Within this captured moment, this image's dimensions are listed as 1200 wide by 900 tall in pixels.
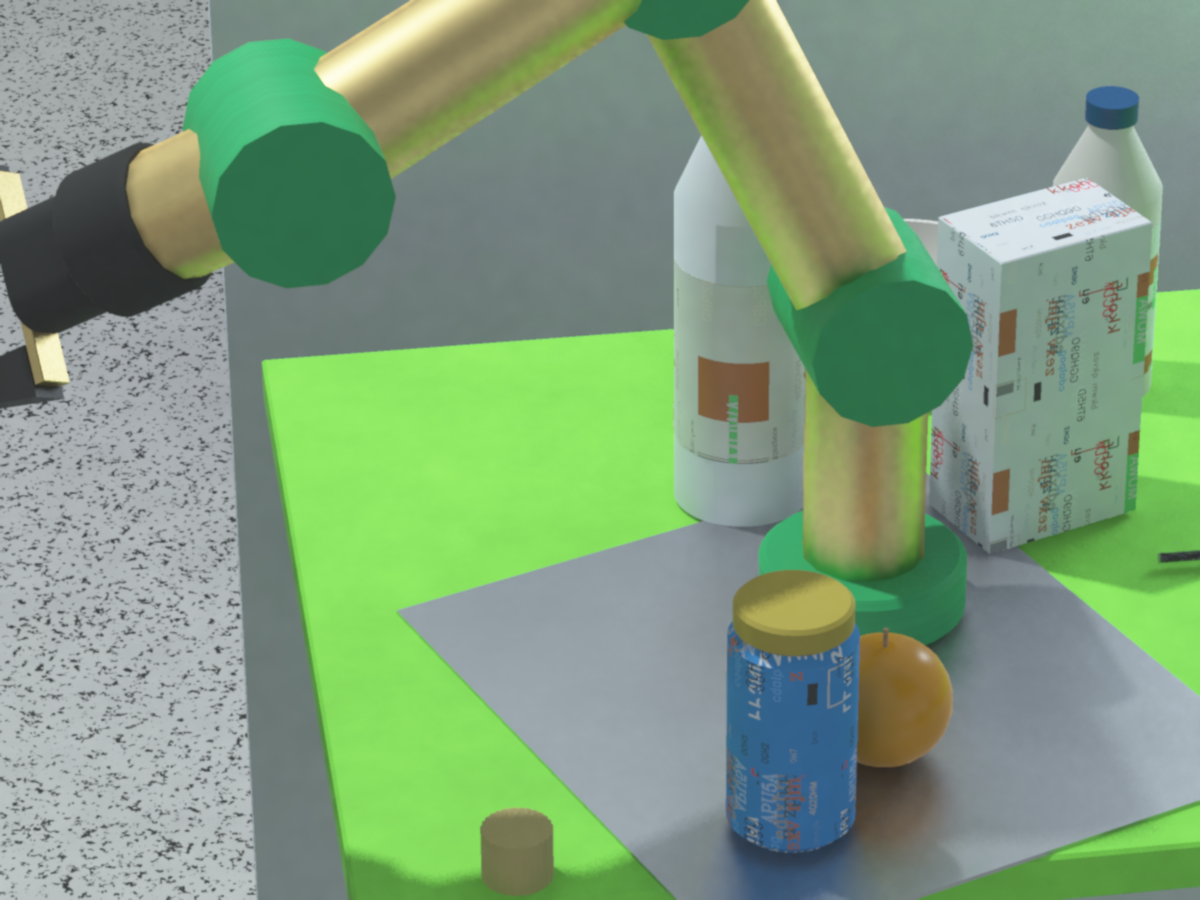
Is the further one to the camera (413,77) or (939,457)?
(939,457)

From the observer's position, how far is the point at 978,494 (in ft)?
8.273

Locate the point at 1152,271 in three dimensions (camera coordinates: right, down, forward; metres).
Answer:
(0.316, -0.102, 2.644)

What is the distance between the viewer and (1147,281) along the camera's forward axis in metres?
2.495

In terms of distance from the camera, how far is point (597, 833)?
2304 millimetres

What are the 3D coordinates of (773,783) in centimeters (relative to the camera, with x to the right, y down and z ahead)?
(8.5, 16.3, 225.8)

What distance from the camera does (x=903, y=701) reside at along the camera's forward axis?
7.581 feet

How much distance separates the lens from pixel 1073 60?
2.926 metres

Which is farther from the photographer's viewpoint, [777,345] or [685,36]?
[777,345]

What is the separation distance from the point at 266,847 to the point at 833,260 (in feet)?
3.093

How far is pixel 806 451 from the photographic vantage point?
2.426 meters

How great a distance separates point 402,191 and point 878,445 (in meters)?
0.595

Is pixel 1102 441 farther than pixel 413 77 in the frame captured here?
Yes

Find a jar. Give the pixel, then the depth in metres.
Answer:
(792,711), 2.235 metres

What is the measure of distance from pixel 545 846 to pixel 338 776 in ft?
0.480

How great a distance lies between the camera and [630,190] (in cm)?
292.7

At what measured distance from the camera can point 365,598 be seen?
2498 millimetres

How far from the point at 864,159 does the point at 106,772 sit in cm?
111.6
